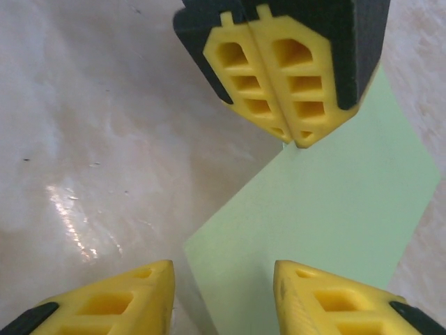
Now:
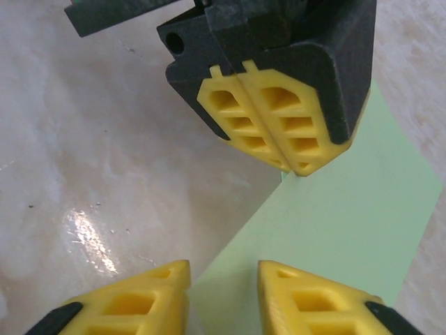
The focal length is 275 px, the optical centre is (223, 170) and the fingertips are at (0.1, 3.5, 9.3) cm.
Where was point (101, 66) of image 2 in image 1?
[105, 24]
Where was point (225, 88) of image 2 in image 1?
[234, 39]
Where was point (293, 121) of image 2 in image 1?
[301, 82]
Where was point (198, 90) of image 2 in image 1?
[206, 41]
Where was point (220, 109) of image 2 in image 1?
[226, 65]
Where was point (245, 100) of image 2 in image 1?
[254, 55]
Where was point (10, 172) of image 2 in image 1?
[6, 122]
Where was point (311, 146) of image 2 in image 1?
[316, 113]
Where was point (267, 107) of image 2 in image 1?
[277, 63]
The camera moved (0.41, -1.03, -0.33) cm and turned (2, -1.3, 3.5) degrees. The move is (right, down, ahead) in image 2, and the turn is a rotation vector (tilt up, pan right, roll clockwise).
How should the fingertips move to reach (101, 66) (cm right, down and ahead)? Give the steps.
In image 1: (105, 24)
Lens distortion: small
Corrected for the turn = (105, 24) rotated by (-2, 1.3, -3.5) degrees = (106, 44)
Disparity in y = 44 - 66 = -22 px
Pixels from centre = 44 - 170 = -126 px
Depth = (focal length · move down - pixels from centre · move ahead) / disparity = (275 · (-1.03) - (-126) · (-0.33)) / (-22) = (-283.25 - 41.58) / (-22) = -324.83 / (-22) = 14.8 cm
Right of the camera = (x - centre x) · depth / focal length = (101 - 223) · 14.8 / 275 = -6.6 cm
Down from the camera = (y - centre y) · depth / focal length = (66 - 170) · 14.8 / 275 = -5.6 cm
Offset = (right, down, depth) - fingertips = (-6.6, -5.6, 14.8) - (0.1, 3.5, 9.3) = (-6.7, -9.1, 5.5) cm
Would closing now pinch that exact spot? no
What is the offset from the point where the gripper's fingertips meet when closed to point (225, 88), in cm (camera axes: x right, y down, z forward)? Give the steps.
In image 1: (234, 39)
Lens distortion: small
Corrected for the turn = (234, 39) rotated by (-2, 1.3, -3.5) degrees = (232, 50)
Disparity in y = 50 - 88 = -38 px
Pixels from centre = 50 - 170 = -120 px
Depth = (focal length · move down - pixels from centre · move ahead) / disparity = (275 · (-1.03) - (-120) · (-0.33)) / (-38) = (-283.25 - 39.6) / (-38) = -322.85 / (-38) = 8.5 cm
Right of the camera = (x - centre x) · depth / focal length = (225 - 223) · 8.5 / 275 = 0.1 cm
Down from the camera = (y - centre y) · depth / focal length = (88 - 170) · 8.5 / 275 = -2.5 cm
Offset = (right, down, depth) - fingertips = (0.1, -2.5, 8.5) - (0.1, 3.5, 9.3) = (0.0, -6.0, -0.8) cm
Would closing now pinch that exact spot? no
